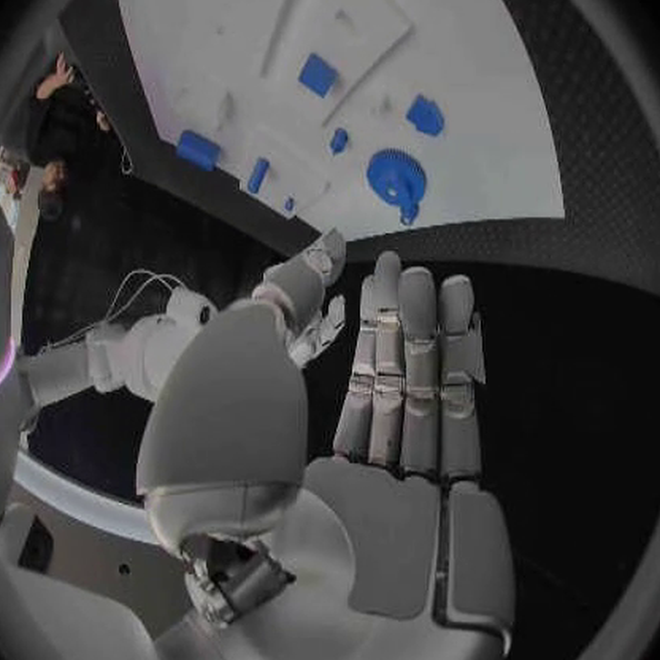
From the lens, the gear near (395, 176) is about 7 inches away.
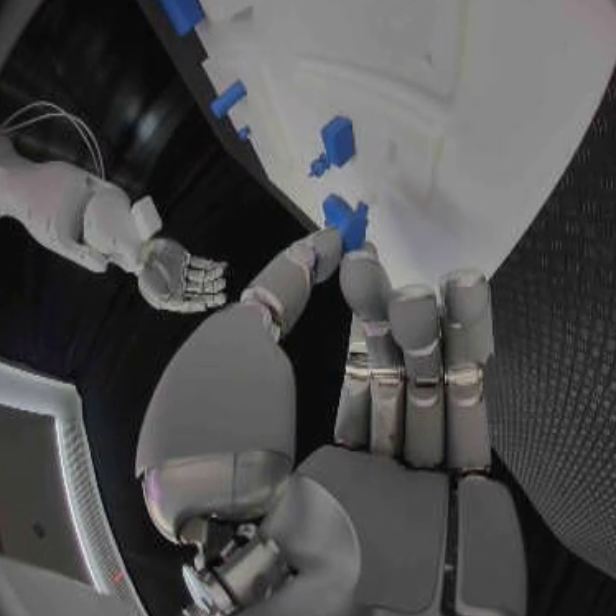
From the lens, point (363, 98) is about 4 inches away.
